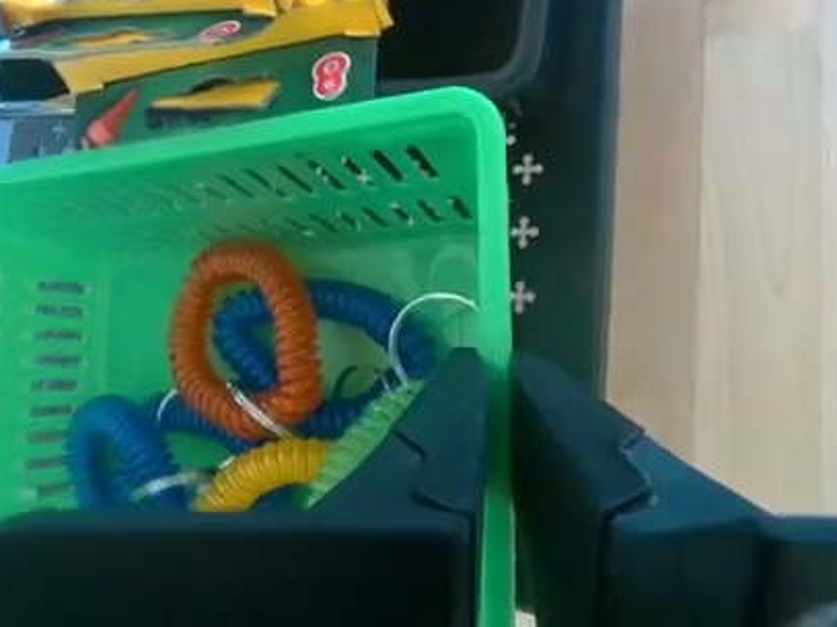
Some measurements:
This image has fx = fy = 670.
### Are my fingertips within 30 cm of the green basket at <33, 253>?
Yes.

